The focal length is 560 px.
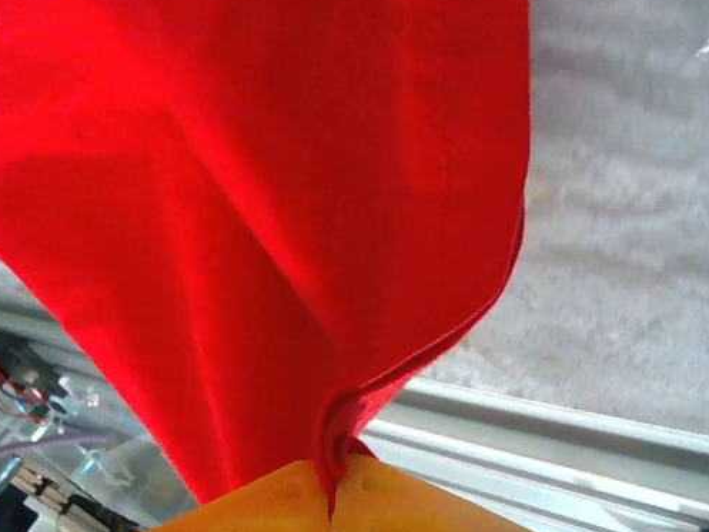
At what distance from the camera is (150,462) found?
49.0cm

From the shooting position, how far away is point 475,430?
202 millimetres

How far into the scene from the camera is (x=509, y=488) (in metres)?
0.221

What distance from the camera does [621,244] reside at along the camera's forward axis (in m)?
0.118

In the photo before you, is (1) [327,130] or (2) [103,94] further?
(2) [103,94]

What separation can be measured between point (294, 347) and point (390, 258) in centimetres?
3.8

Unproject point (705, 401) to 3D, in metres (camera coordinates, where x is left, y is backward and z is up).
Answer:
(-0.087, -0.141, -0.034)

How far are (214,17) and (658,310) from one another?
0.114m

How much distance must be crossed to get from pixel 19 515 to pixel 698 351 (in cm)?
158.9

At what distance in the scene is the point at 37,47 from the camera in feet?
0.464

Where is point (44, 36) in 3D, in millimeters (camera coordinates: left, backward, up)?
(79, -137, 58)

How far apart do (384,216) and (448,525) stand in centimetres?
7.1

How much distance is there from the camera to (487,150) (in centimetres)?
10.9

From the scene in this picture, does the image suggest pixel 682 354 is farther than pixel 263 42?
Yes

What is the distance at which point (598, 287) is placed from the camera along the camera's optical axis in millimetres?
129

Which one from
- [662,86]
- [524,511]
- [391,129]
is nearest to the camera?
[662,86]

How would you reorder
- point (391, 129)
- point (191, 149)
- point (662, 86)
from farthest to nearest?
point (191, 149), point (391, 129), point (662, 86)

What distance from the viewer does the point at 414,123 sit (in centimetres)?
11.1

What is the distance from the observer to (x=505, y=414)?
186 millimetres

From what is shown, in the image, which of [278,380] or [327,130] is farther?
[278,380]

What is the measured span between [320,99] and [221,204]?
4.7 centimetres

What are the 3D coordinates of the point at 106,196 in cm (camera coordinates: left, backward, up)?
(7.9, -17.2, 2.2)

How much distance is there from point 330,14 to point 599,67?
48 mm
